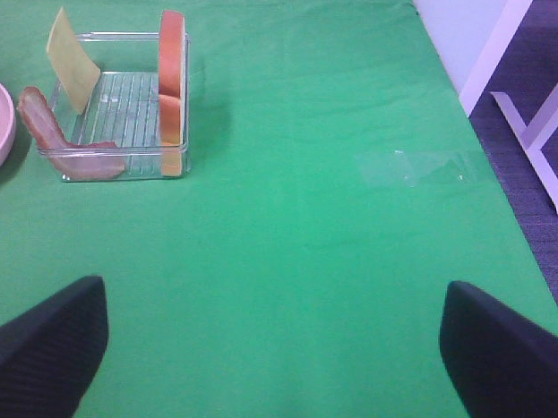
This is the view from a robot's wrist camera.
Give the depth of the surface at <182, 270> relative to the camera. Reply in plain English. The surface at <182, 270> lies at roughly 38.6 centimetres from the camera.
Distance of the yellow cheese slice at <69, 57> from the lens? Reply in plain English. The yellow cheese slice at <69, 57> lies at roughly 46.3 centimetres from the camera.
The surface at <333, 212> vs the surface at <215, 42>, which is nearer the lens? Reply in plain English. Looking at the surface at <333, 212> and the surface at <215, 42>, the camera sits closer to the surface at <333, 212>.
